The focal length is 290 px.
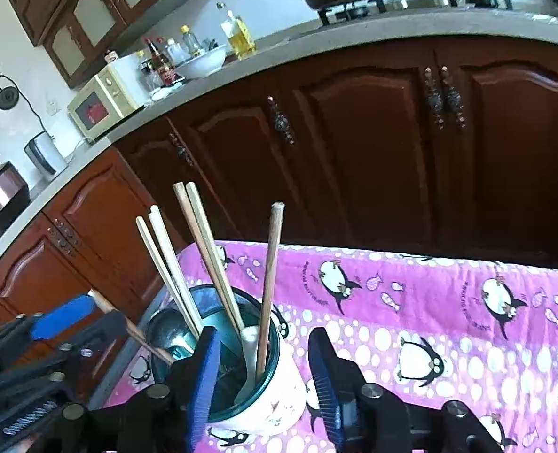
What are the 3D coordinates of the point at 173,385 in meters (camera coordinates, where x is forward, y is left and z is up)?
(0.081, 0.035, -0.052)

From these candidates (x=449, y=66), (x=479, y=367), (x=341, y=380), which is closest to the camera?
(x=341, y=380)

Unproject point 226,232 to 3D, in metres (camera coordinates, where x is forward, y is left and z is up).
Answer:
(1.216, 0.222, -0.025)

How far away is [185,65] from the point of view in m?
0.753

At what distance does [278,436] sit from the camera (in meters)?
0.247

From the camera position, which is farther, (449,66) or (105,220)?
(105,220)

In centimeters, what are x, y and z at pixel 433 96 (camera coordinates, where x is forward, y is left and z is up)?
(53.4, -34.3, 29.8)

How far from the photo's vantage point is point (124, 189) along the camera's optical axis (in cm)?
112.7

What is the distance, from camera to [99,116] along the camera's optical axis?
3.991ft

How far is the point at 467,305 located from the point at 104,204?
1.232 meters

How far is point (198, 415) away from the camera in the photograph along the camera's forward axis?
0.073 meters

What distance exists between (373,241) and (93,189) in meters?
1.080

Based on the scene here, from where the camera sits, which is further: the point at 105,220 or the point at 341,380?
the point at 105,220

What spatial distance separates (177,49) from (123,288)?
1.073 metres

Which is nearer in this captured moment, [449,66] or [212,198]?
[449,66]

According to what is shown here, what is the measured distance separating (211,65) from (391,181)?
622 millimetres

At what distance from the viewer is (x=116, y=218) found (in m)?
1.098

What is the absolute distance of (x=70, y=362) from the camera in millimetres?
115

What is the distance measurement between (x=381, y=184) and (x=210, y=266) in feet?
2.089

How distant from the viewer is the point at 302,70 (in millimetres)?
624

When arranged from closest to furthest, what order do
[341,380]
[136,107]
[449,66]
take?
[341,380] < [449,66] < [136,107]

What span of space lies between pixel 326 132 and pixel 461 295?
569mm

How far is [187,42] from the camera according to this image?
1030 mm
